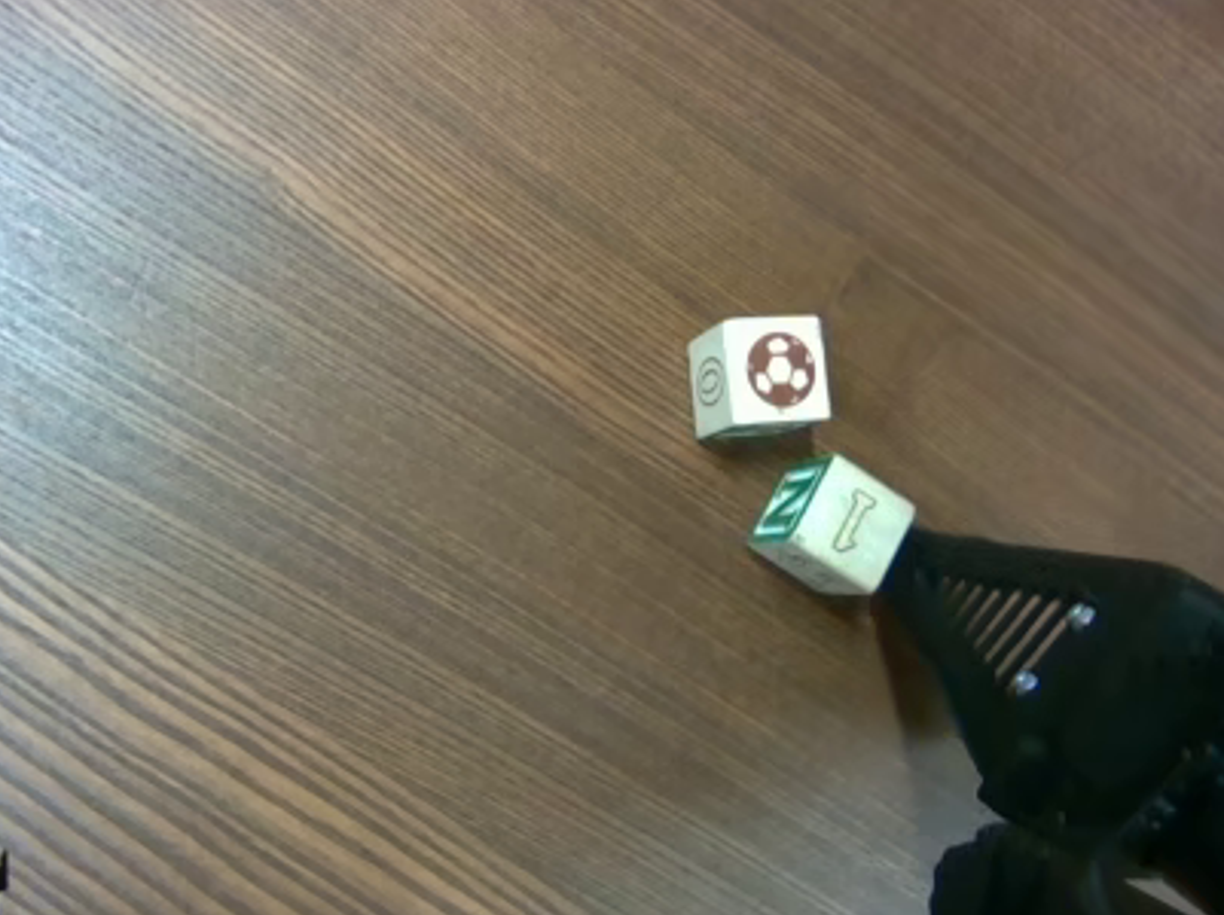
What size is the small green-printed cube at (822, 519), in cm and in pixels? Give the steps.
True span ~ 3.7 cm
Edges: (777, 493), (890, 559)
Span in the image = sqrt((890 - 777)**2 + (559 - 493)**2) = 131 px
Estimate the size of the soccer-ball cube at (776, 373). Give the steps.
True span ~ 3.8 cm
Edges: (691, 380), (825, 369)
Span in the image = sqrt((825 - 691)**2 + (380 - 369)**2) = 134 px
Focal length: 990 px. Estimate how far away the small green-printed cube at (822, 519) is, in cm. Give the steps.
Distance = focal length * true span / span in the image = 990 * 3.7 / 131 = 28.0 cm
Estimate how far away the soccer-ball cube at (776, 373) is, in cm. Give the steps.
Distance = focal length * true span / span in the image = 990 * 3.8 / 134 = 28.1 cm
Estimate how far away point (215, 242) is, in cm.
28.3
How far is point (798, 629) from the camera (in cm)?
30.7
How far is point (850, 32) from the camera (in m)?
0.325
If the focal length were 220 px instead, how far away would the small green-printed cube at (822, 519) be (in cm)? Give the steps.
Distance = focal length * true span / span in the image = 220 * 3.7 / 131 = 6.2 cm
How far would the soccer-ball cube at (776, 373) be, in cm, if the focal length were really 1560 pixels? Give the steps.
Distance = focal length * true span / span in the image = 1560 * 3.8 / 134 = 44.2 cm
